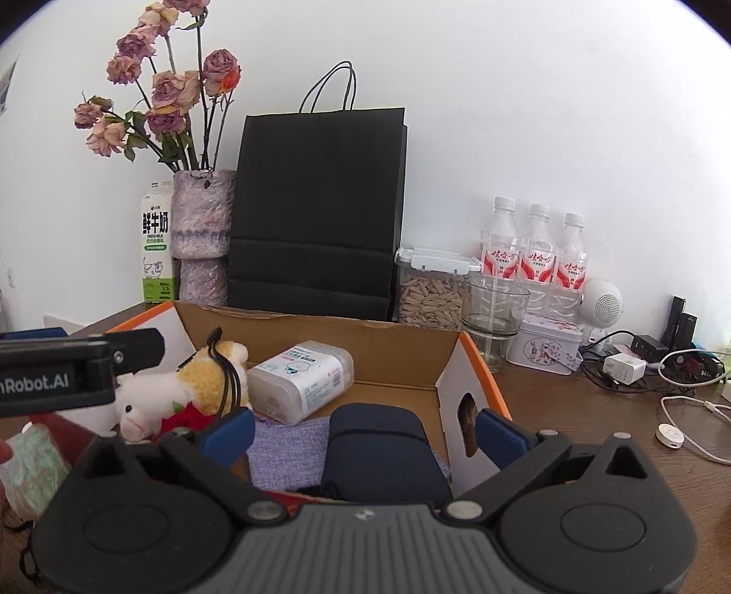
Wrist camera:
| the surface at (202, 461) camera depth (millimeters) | 70 |
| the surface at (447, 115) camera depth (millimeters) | 465 |
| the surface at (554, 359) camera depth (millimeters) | 415 |
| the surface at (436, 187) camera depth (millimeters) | 510 |
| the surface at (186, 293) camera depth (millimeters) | 533 |
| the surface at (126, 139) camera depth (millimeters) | 401 |
